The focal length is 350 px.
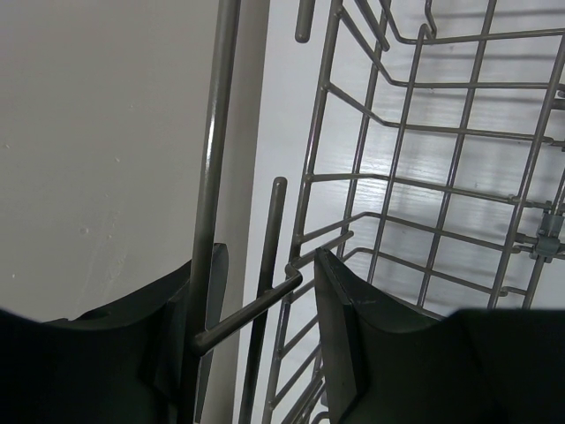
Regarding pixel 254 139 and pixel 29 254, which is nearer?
pixel 29 254

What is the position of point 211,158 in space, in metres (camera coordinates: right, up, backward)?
(-0.016, 0.013, -0.079)

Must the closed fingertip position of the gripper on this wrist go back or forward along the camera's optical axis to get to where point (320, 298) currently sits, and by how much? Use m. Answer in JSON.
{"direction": "back", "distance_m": 0.025}

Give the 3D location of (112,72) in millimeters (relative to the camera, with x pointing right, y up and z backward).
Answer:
(-110, 92, -222)

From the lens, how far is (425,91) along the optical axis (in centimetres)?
26.5

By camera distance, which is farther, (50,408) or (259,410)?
(259,410)

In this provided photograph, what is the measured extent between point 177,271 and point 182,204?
20.1 centimetres

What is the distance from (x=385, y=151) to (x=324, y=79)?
159 mm

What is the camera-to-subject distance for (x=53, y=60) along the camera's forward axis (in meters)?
0.19

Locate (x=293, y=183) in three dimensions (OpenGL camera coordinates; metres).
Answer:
(0.010, 0.030, -0.325)

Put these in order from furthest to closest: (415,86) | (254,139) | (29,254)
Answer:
(254,139)
(415,86)
(29,254)

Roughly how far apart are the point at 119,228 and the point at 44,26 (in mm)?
128

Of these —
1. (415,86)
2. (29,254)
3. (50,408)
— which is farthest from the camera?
(415,86)

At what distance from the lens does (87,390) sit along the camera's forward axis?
5.3 centimetres

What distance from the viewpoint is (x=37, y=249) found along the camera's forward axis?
0.20 meters

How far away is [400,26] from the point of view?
26.9cm

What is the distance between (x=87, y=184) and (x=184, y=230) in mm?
102

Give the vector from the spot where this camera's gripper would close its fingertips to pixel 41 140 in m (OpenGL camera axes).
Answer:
(-0.128, 0.058, -0.041)

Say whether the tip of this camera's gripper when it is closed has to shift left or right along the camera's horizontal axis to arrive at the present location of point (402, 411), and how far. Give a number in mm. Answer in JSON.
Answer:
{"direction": "right", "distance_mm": 24}

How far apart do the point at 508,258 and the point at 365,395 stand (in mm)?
220

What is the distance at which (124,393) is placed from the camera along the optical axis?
0.06 meters

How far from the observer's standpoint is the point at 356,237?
0.984 ft

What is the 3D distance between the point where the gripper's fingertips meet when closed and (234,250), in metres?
0.22

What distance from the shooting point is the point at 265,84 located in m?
0.33

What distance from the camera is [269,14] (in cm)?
32.4

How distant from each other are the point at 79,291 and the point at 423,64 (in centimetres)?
29.6

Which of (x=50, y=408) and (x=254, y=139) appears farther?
(x=254, y=139)
